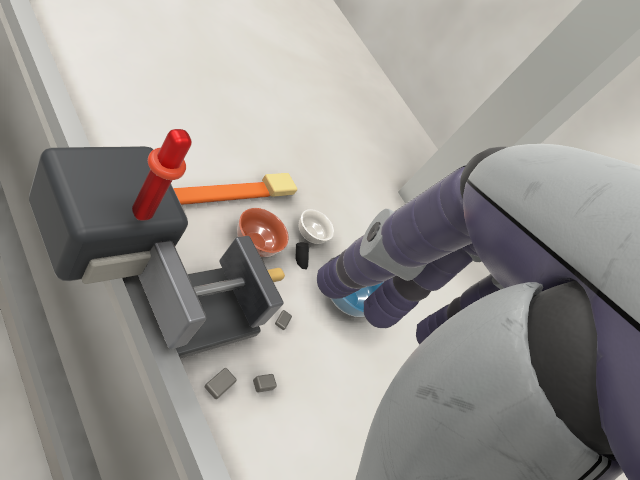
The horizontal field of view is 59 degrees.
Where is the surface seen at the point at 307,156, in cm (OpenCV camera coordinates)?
(-2.5, -16.6, 113.0)

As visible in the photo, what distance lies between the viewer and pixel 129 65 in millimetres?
1011

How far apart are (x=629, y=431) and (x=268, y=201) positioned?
943 mm

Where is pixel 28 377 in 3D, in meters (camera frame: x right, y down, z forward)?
(-0.747, 0.352, 1.460)

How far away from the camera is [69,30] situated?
0.983 metres

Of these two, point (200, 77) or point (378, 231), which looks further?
point (200, 77)

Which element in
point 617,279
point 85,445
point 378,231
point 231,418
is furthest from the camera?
point 85,445

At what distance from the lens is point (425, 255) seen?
16.2 cm

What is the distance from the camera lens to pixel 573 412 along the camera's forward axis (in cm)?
7.5

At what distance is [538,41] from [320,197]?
1.401 metres

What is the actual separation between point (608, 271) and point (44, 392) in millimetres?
1322

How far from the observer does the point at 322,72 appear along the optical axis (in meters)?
1.356

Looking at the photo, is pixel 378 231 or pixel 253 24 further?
pixel 253 24

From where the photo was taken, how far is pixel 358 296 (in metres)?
0.962

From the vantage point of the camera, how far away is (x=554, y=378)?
0.247 ft

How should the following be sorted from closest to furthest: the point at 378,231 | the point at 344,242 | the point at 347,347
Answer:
the point at 378,231 < the point at 347,347 < the point at 344,242

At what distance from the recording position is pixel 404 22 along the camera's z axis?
2462 mm

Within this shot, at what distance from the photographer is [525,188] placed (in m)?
0.103

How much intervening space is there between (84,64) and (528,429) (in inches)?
40.37

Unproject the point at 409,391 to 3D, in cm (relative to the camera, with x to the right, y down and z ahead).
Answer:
(1.4, 2.4, 8.9)

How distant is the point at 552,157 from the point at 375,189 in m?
1.086

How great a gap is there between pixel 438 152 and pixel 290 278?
1.415ft

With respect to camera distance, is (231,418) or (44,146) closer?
(231,418)
